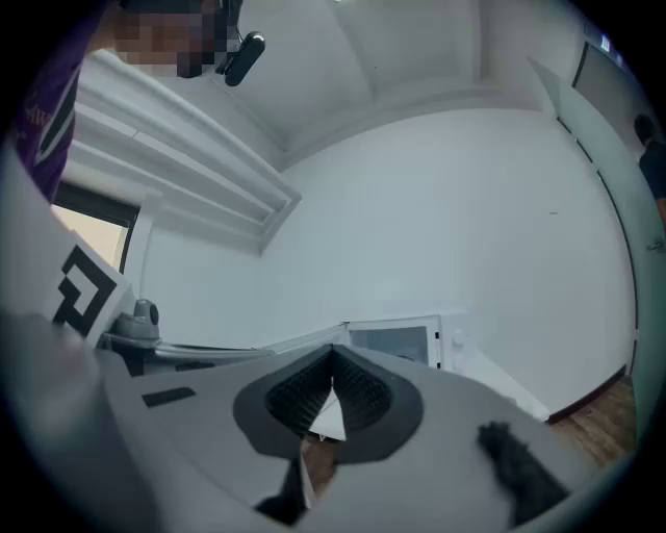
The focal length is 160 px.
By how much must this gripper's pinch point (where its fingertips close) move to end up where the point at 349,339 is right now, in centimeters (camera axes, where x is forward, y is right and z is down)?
(46.1, 6.4, 22.9)

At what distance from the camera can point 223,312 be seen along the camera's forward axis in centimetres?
103.1

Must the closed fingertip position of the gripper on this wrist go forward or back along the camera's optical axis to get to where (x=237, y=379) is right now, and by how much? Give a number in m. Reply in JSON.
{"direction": "back", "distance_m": 0.053}

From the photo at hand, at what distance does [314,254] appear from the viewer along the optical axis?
1.118 meters

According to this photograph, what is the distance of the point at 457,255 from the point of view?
0.725 metres

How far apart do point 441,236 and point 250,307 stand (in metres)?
1.480

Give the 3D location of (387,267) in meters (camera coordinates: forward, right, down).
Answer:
(0.879, 0.308, 0.005)

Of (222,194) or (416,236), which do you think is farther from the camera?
(222,194)

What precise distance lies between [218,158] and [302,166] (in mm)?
823

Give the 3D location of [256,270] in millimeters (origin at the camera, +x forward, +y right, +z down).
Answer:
(1339, -703, 37)

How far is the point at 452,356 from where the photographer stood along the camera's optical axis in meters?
0.363

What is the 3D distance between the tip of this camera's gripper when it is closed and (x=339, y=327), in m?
0.458

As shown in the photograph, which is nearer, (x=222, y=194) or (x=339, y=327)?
(x=339, y=327)

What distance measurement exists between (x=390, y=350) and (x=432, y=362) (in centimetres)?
32.2

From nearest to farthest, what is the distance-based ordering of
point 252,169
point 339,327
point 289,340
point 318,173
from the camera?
point 289,340
point 339,327
point 252,169
point 318,173

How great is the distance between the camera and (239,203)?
127.1 centimetres

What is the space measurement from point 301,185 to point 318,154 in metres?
0.384

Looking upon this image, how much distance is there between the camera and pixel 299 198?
1320 millimetres

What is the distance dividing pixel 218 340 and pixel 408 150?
6.580 feet

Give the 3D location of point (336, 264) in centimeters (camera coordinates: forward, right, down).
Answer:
(102.4, 1.6, -0.8)

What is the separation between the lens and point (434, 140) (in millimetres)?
884

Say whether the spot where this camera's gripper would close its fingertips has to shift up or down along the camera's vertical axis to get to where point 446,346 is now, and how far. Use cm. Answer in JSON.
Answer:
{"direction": "down", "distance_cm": 18.4}

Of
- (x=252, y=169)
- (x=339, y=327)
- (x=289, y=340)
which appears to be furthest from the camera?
(x=252, y=169)

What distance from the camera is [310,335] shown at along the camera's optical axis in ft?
1.345

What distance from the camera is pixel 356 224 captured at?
3.340 feet

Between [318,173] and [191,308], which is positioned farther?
[318,173]

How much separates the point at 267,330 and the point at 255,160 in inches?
50.76
